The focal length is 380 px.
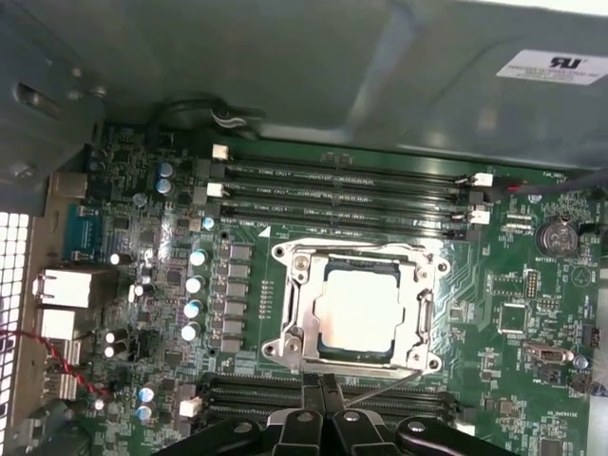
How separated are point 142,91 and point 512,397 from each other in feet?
0.838

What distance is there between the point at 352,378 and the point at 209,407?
81 mm

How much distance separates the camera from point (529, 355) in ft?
0.711

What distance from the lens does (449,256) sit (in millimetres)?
217

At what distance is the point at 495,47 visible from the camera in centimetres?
10.5

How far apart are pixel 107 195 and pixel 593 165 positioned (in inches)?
10.78

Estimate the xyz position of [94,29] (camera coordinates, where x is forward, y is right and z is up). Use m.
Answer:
(0.119, -0.068, 0.065)

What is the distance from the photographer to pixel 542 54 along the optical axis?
106mm

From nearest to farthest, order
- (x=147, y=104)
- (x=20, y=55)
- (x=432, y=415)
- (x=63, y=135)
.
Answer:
(x=20, y=55) < (x=63, y=135) < (x=147, y=104) < (x=432, y=415)

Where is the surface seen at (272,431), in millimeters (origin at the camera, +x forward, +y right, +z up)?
(103, -9, -55)

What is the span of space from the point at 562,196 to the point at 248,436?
0.222 metres

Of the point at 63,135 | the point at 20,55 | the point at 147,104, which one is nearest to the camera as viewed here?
the point at 20,55

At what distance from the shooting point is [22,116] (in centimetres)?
12.8

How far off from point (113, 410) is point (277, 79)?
197mm

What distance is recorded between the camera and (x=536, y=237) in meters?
0.219

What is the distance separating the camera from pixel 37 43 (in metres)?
0.123

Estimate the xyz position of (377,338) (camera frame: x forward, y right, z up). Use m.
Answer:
(0.206, 0.040, -0.058)

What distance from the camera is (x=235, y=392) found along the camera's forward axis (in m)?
0.208

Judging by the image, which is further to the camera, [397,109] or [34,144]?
[397,109]

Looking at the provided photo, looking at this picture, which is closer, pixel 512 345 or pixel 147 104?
pixel 147 104

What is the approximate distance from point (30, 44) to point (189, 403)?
0.552ft

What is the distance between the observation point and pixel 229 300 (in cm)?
20.9

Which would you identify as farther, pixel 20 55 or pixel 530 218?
pixel 530 218
